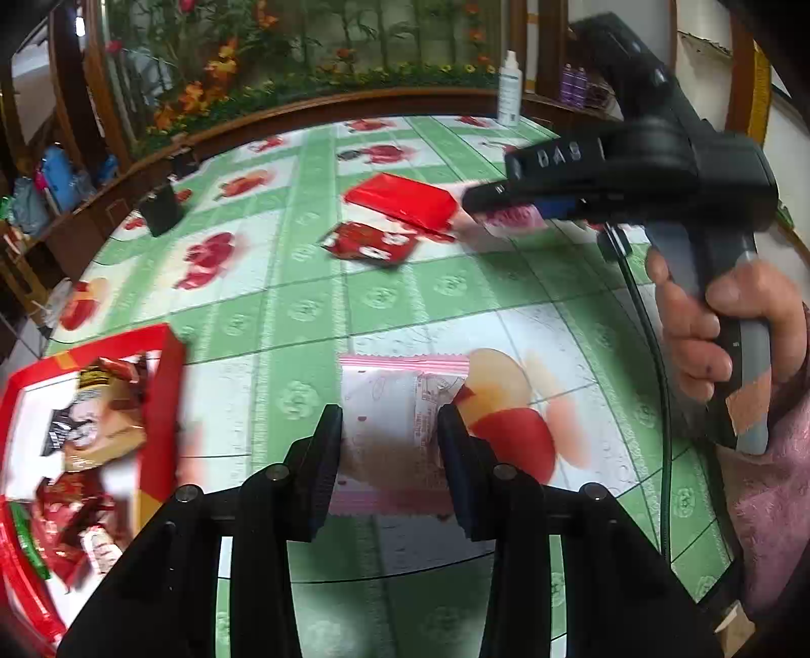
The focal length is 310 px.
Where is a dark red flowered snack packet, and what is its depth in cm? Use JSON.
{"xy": [350, 241], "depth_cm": 21.9}
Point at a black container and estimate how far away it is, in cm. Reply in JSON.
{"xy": [161, 211], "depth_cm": 29.9}
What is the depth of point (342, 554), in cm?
11.2
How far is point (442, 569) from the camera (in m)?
0.10
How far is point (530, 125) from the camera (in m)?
0.50
